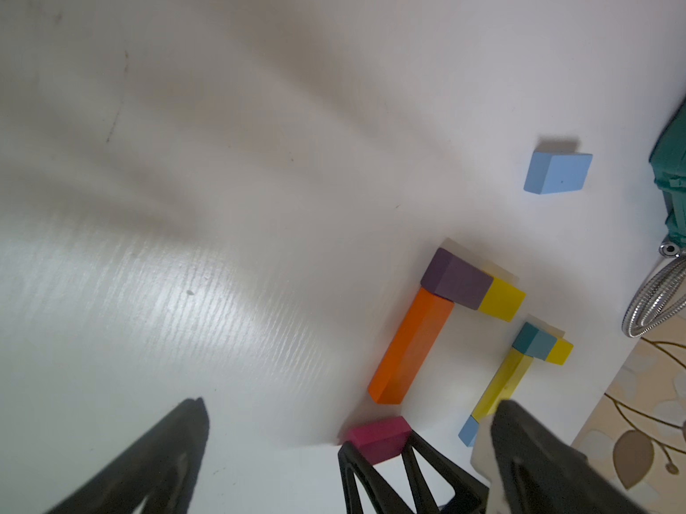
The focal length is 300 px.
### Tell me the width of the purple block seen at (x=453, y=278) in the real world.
I'd put it at 2.9 cm.

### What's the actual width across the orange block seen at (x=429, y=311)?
It's about 2.9 cm across.

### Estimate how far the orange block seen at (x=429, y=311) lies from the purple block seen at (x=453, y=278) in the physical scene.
approx 2.8 cm

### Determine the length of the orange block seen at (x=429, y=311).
8.8 cm.

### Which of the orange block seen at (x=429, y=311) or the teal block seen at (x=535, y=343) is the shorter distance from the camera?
Closer: the orange block

